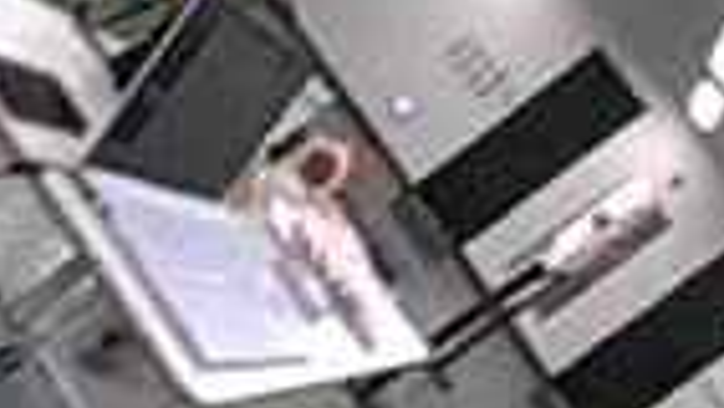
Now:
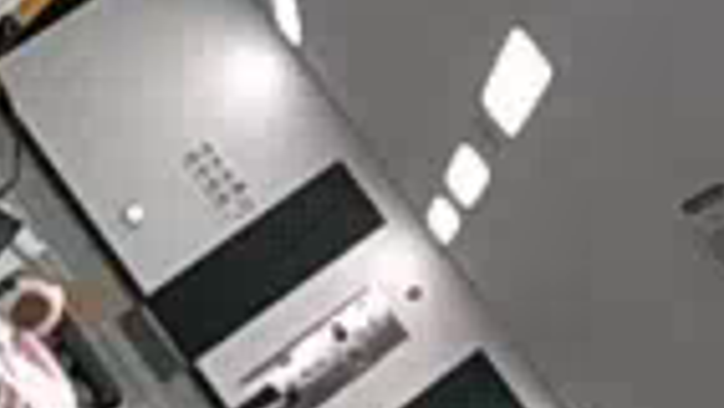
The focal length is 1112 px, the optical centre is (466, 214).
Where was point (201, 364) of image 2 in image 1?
[467, 251]
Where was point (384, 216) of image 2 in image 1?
[646, 104]
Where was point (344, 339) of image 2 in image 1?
[605, 227]
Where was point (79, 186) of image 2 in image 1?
[350, 82]
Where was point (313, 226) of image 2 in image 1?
[573, 115]
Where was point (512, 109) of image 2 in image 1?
out of view
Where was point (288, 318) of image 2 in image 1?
[549, 206]
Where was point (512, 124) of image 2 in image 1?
out of view
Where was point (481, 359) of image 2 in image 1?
out of view
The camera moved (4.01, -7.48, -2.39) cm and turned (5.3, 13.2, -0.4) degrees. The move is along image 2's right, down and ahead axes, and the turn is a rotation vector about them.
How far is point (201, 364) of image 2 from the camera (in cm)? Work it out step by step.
Match in image 1: (467, 251)
Lens distortion: small
With the camera's turn undone = (467, 251) rotated by (-5.3, -13.2, 0.4) degrees = (204, 357)
Shift in y = 357 − 364 = -7 px, too small to triangulate
Depth by eye ≈ 953.2 cm
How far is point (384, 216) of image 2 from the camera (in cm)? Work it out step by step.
Match in image 1: (646, 104)
Lens distortion: small
With the camera's turn undone = (646, 104) rotated by (-5.3, -13.2, 0.4) degrees = (388, 209)
Shift in y = 209 − 216 = -7 px, too small to triangulate
Depth by eye ≈ 983.0 cm
